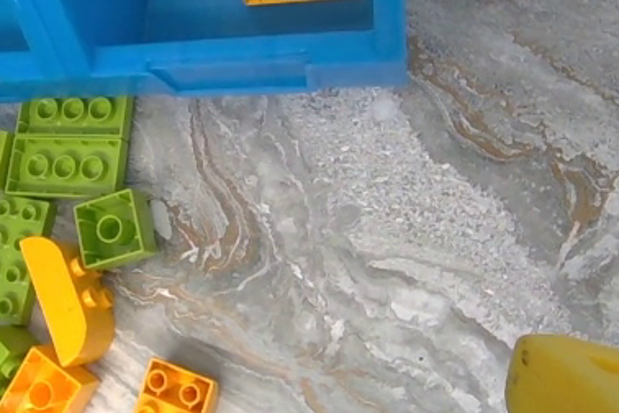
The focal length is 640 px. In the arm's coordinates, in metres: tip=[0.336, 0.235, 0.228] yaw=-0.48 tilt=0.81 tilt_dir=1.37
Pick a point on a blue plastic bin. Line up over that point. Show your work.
Blue plastic bin: at (126, 20)
Going straight down, the gripper lands at: (359, 353)
Gap right in the picture ≈ -0.103 m
Gap up in the picture ≈ 0.166 m
Picture right, in the arm's axes = (cos(yaw), sin(yaw)) = (cos(-0.48), sin(-0.48)) = (0.887, -0.462)
Picture up, in the arm's axes = (-sin(yaw), cos(yaw)) = (0.462, 0.887)
Move = gap right × picture right + gap up × picture up = -0.103 × (0.887, -0.462) + 0.166 × (0.462, 0.887) = (-0.015, 0.195) m
Target = tip + move = (0.336, 0.235) + (-0.015, 0.195) = (0.321, 0.430) m
Distance to move = √((-0.015)² + 0.195²) = 0.196 m
Lined up before the move (within 0.02 m)? 0.196 ≥ 0.02, so no
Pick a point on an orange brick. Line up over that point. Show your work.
Orange brick: at (40, 410)
Going straight down, the gripper lands at: (359, 353)
Gap right in the picture ≈ -0.147 m
Gap up in the picture ≈ -0.025 m
Picture right, in the arm's axes = (cos(yaw), sin(yaw)) = (cos(-0.48), sin(-0.48)) = (0.887, -0.462)
Picture up, in the arm's axes = (-sin(yaw), cos(yaw)) = (0.462, 0.887)
Move = gap right × picture right + gap up × picture up = -0.147 × (0.887, -0.462) + (-0.025) × (0.462, 0.887) = (-0.142, 0.046) m
Target = tip + move = (0.336, 0.235) + (-0.142, 0.046) = (0.194, 0.281) m
Distance to move = √((-0.142)² + 0.046²) = 0.149 m
Lined up before the move (within 0.02 m)? 0.149 ≥ 0.02, so no
